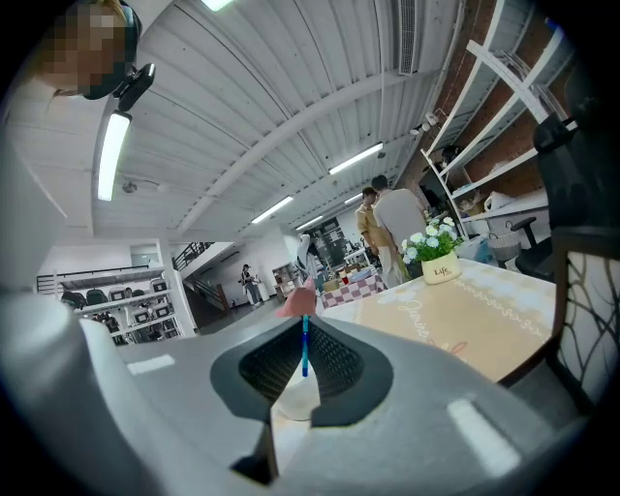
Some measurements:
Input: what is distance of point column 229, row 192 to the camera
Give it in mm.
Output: ~2664 mm
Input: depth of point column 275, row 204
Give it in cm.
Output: ~313.5 cm
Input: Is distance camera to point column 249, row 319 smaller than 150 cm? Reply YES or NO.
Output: NO
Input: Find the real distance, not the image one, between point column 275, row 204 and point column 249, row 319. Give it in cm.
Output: ~293.6 cm
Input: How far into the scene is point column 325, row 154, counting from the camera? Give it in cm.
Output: ~271.5 cm
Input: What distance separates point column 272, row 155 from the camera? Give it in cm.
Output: ~222.9 cm
